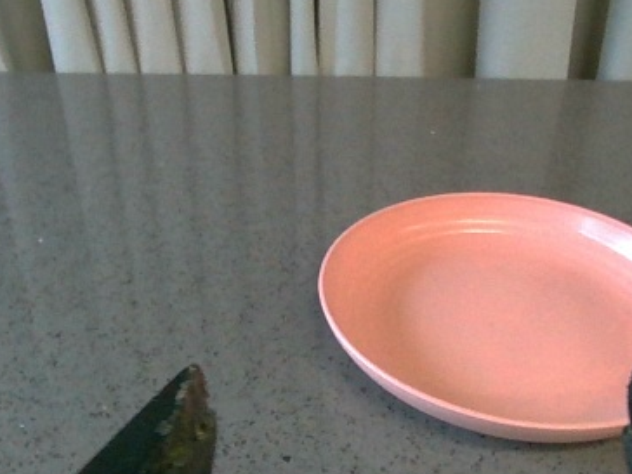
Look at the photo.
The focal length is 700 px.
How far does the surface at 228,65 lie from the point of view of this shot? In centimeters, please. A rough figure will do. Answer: 73 cm.
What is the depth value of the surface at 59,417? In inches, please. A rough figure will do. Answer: 12 in.
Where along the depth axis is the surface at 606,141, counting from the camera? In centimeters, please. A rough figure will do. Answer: 57 cm.
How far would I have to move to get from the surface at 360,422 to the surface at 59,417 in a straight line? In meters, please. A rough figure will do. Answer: 0.13 m.
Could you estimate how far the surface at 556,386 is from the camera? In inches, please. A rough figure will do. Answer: 12 in.
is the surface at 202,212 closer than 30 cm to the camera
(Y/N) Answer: N.
